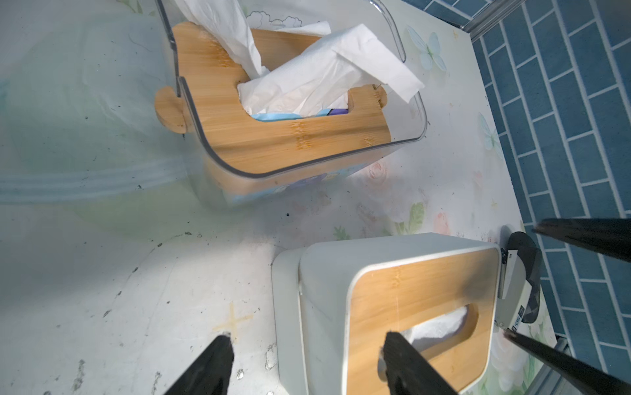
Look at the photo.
What depth does the camera see point 276,343 at? I need it in millimeters. Format: JSON

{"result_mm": 205}

What is the depth value of point 177,297? I need it in millimeters. Format: JSON

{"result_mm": 176}

Depth estimate for point 45,215, please. I need it in millimeters. Format: JSON

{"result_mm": 150}

is point 456,293 further away than 71 millimeters from cam
Format: JSON

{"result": true}

How far from point 276,343 is point 442,86? I need it in millimeters. Format: JSON

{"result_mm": 519}

